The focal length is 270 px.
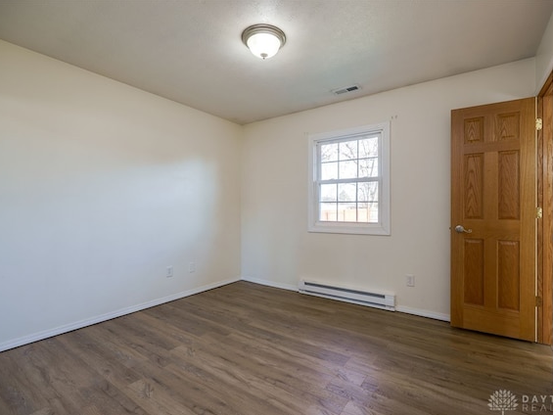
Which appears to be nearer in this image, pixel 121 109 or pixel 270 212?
pixel 121 109

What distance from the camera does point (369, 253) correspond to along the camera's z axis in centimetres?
333

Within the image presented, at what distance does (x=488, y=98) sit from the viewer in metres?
2.63

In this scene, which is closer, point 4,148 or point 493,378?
point 493,378

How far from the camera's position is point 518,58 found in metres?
2.45

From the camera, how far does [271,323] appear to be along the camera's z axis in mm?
2825

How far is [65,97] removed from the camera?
2.70 metres

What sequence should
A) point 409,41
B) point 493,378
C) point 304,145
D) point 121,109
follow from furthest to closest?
point 304,145
point 121,109
point 409,41
point 493,378

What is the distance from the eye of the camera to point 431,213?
293 cm

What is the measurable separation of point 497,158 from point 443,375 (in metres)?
1.95

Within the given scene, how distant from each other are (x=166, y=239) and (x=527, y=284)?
3872 millimetres

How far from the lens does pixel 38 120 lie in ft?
8.31

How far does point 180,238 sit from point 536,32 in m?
4.19

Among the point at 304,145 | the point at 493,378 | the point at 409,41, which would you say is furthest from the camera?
the point at 304,145

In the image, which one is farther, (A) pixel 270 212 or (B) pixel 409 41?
(A) pixel 270 212

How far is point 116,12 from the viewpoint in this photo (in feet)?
6.58

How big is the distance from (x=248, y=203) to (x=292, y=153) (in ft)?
3.80

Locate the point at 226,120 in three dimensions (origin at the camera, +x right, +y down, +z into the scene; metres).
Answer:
(-0.81, -1.41, 4.40)

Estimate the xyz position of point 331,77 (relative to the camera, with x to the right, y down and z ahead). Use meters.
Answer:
(0.60, -1.42, 2.92)

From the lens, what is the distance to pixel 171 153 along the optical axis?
3627 millimetres

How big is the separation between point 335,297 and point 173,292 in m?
2.15

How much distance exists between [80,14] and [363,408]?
3.33 metres

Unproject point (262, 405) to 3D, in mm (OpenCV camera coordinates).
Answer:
(-81, 1207, 1643)
